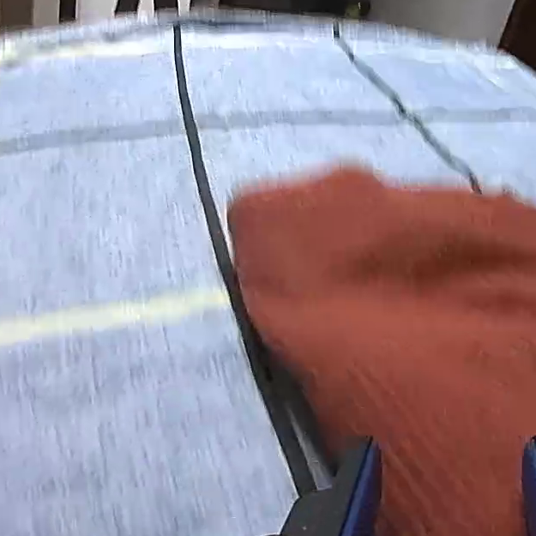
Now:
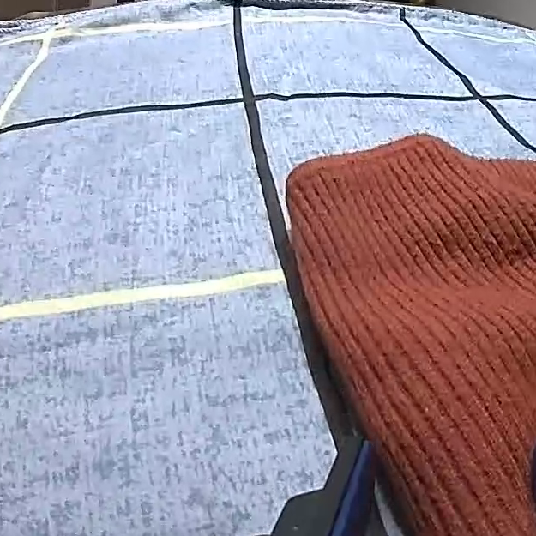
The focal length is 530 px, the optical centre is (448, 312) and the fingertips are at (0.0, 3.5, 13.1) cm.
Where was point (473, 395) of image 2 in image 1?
[416, 402]
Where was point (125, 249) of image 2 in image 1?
[82, 277]
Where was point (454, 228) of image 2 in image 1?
[384, 249]
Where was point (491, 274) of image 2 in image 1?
[421, 291]
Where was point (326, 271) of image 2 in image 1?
[267, 293]
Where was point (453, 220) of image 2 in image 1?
[382, 241]
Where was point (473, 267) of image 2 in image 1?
[403, 284]
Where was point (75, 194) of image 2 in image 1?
[31, 222]
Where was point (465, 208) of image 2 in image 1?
[393, 230]
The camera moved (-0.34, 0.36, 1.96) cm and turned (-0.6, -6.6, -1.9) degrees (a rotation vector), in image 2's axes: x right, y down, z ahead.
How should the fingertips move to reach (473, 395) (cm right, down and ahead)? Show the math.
Match in image 1: (416, 402)
Lens distortion: small
With the camera's turn undone = (416, 402) rotated by (0.6, 6.6, 1.9) degrees = (474, 396)
Parallax in x = 474 - 473 = 1 px, too small to triangulate
Depth ≈ 13.8 cm
Right of the camera = (x - centre x) × depth / focal length = (473 - 448) × 13.8 / 530 = 0.7 cm
Down from the camera = (y - centre y) × depth / focal length = (395 - 312) × 13.8 / 530 = 2.2 cm
From the fingertips = (right, down, depth) - fingertips = (0.7, 2.2, 13.8) - (0.0, 3.5, 13.1) = (0.7, -1.3, 0.7) cm
Between the fingers? maybe
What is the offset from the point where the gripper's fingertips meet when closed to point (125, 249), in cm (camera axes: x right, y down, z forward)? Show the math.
Match in image 1: (82, 277)
Lens distortion: too large to triangulate
Depth ≈ 18.8 cm
Right of the camera ≈ -13.3 cm
Down from the camera ≈ -2.6 cm
From the fingertips = (right, down, depth) - fingertips = (-13.3, -2.6, 18.8) - (0.0, 3.5, 13.1) = (-13.3, -6.1, 5.7) cm
Between the fingers? no
